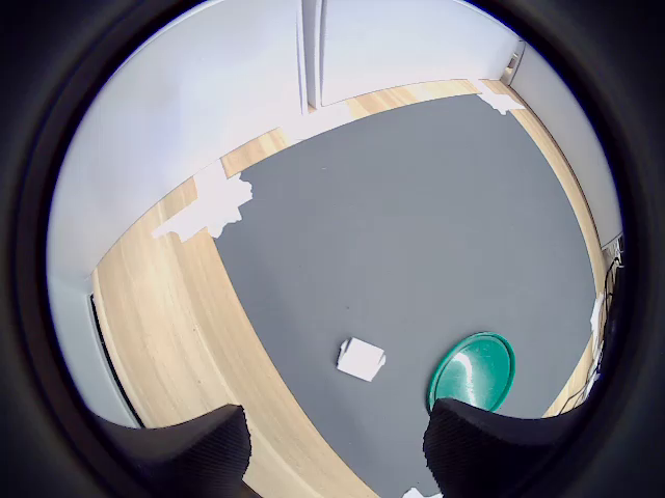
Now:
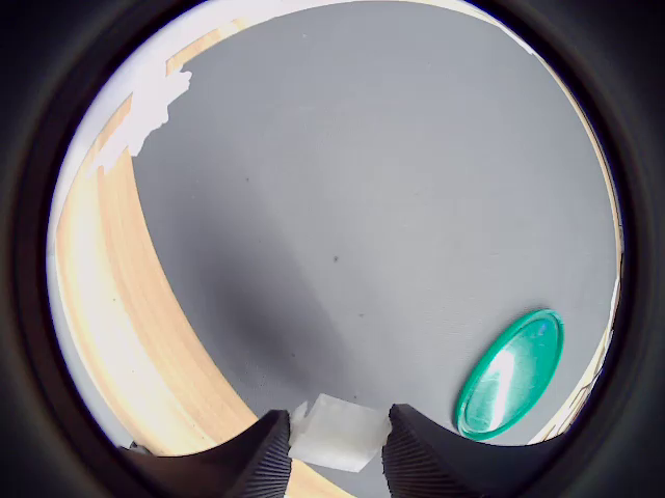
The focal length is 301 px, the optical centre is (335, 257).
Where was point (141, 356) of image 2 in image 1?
[214, 369]
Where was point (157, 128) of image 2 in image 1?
[232, 222]
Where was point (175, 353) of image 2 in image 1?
[246, 364]
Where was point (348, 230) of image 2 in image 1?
[354, 294]
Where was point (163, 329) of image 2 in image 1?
[240, 349]
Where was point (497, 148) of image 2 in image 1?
[442, 238]
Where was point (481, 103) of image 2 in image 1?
[435, 207]
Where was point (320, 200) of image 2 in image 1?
[340, 279]
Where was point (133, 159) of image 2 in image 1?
[214, 240]
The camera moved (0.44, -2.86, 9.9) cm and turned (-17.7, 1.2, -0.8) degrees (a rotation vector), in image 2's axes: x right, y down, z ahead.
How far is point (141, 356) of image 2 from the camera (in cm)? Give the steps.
In image 1: (214, 369)
Lens distortion: too large to triangulate
Depth by eye ≈ 10.7 cm
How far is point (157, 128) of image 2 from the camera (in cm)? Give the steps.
In image 1: (232, 222)
Lens distortion: too large to triangulate
Depth by eye ≈ 9.8 cm
